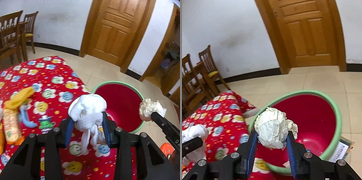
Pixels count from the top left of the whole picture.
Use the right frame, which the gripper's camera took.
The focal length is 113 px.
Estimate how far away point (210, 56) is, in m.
1.496
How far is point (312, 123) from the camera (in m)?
0.399
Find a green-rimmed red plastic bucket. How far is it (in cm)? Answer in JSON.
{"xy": [338, 126], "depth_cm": 20.3}
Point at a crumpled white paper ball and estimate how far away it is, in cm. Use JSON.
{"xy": [274, 128], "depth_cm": 11.6}
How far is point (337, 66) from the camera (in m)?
1.416
